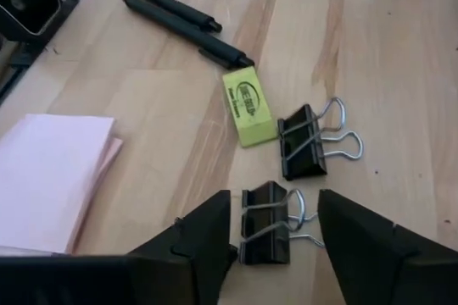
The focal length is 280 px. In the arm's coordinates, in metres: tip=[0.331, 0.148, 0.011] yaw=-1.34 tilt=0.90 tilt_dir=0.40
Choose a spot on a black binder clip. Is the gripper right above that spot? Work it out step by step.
Black binder clip: pixel (266, 222)
Spot straight below the gripper: (277, 209)
Gap right in the picture ≈ -0.005 m
Gap up in the picture ≈ -0.005 m
Picture right, in the arm's axes = (cos(yaw), sin(yaw)) = (cos(-1.34), sin(-1.34)) = (0.229, -0.973)
Picture up, in the arm's axes = (-sin(yaw), cos(yaw)) = (0.973, 0.229)
Move = gap right × picture right + gap up × picture up = -0.005 × (0.229, -0.973) + (-0.005) × (0.973, 0.229) = (-0.006, 0.004) m
Target = tip + move = (0.331, 0.148) + (-0.006, 0.004) = (0.325, 0.152) m
Length of the move = √((-0.006)² + 0.004²) = 0.007 m
Lined up (within 0.02 m)? 0.007 < 0.02, so yes
